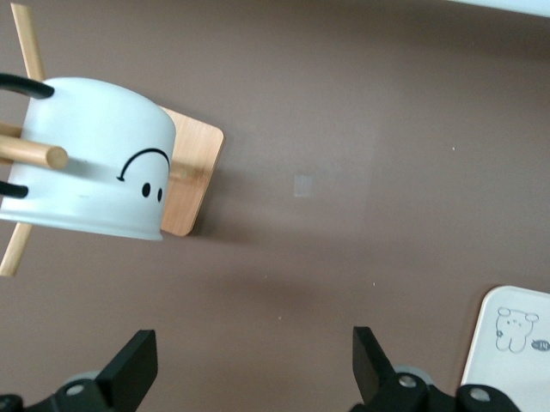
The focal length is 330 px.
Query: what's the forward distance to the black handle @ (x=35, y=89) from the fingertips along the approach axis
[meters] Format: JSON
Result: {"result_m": 0.02}
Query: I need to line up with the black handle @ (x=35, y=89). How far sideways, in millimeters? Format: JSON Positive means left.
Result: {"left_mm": 119}
